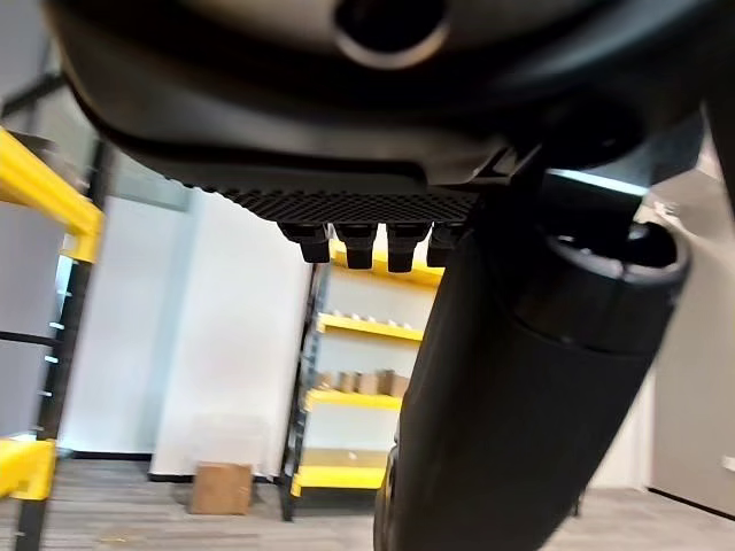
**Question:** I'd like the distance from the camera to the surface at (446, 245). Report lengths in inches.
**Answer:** About 4.7 inches.

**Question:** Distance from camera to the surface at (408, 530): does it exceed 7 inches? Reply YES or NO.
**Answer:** NO.

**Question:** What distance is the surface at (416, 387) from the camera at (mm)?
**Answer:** About 82 millimetres.

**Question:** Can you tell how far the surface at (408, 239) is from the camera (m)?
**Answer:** About 0.124 metres.

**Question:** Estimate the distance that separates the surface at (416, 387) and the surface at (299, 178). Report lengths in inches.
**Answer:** About 2.1 inches.

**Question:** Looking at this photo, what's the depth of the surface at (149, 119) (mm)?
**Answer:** About 53 millimetres.

